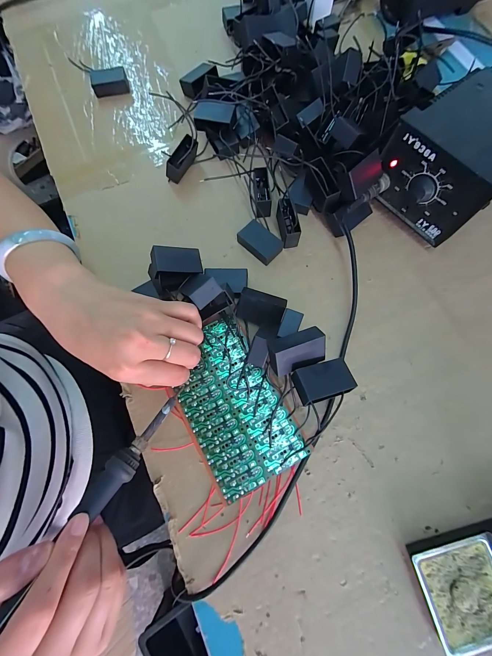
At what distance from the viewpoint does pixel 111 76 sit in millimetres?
375

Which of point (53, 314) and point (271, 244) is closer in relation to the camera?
point (53, 314)

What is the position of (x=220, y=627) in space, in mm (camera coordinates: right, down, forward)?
(-21, 255, 225)

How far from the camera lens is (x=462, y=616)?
0.21 meters

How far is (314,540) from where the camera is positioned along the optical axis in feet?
0.79

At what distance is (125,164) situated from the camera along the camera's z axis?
0.35 meters

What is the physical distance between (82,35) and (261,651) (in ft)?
2.63

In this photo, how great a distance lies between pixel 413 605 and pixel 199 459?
0.22 m

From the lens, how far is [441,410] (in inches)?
10.43

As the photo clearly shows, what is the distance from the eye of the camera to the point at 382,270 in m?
0.31

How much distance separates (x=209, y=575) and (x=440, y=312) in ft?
1.14

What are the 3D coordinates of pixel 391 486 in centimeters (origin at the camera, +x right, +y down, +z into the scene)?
(13.8, 15.0, 25.1)

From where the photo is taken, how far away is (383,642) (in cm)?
22.0

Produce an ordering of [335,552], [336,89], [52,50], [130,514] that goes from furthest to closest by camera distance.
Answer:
[52,50], [130,514], [336,89], [335,552]

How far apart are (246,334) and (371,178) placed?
227 millimetres

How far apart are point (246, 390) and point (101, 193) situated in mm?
312

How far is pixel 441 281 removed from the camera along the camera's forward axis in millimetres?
303

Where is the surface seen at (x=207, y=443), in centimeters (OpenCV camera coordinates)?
(-3.6, 10.9, 25.1)

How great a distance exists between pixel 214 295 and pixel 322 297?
0.424 feet

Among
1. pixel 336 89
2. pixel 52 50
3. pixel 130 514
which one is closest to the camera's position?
pixel 336 89

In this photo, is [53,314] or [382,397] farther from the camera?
[382,397]

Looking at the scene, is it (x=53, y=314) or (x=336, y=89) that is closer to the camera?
(x=53, y=314)

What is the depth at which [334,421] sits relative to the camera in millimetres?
266
